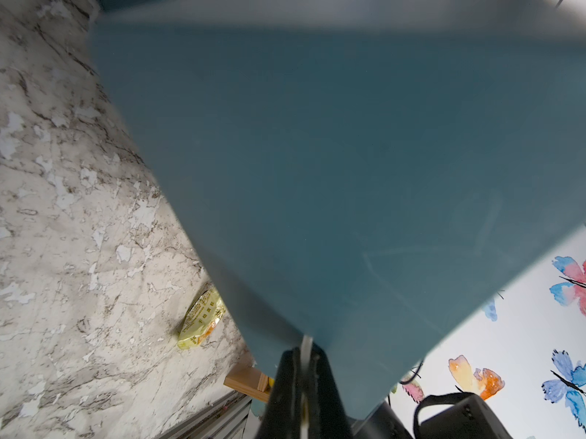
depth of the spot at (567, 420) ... 19.2 inches
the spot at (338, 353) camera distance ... 3.7 inches
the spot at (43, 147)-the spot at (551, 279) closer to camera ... the spot at (43, 147)
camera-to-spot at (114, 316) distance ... 8.4 inches
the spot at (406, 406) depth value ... 21.6 inches
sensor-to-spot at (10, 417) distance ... 6.1 inches
